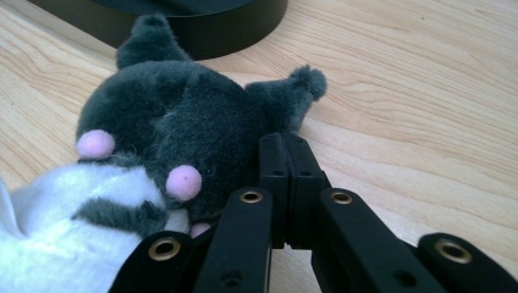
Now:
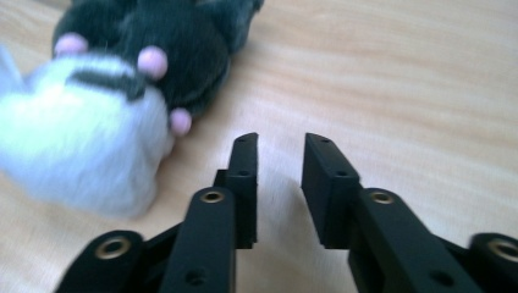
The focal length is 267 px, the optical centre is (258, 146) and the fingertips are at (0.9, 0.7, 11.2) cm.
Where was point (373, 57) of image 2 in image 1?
[413, 147]
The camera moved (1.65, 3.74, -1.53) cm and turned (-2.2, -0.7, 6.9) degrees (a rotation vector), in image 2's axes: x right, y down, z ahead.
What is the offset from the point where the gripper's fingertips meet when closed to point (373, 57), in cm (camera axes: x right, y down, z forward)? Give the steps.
Same point in image 1: (413, 147)
Lens distortion: small
With the camera's turn undone = (413, 147) rotated by (2.2, 0.7, -6.9) degrees = (416, 118)
Parallax in y = 118 − 57 = 61 px
Pixels from centre = 118 − 146 = -28 px
Depth = (focal length × move down − pixels from centre × move ahead) ÷ parallax = (267 × 3.74 − (-28) × (-1.53)) ÷ 61 = (998.58 − 42.84) ÷ 61 = 955.74 ÷ 61 = 15.7 cm
Right of the camera = (x − centre x) × depth ÷ focal length = (373 − 258) × 15.7 ÷ 267 = 6.8 cm
Down from the camera = (y − centre y) × depth ÷ focal length = (57 − 146) × 15.7 ÷ 267 = -5.2 cm
From the fingertips = (right, down, depth) − fingertips = (6.8, -5.2, 15.7) − (0.9, 0.7, 11.2) = (5.9, -5.9, 4.5) cm
Would the fingertips close on that exact spot? no
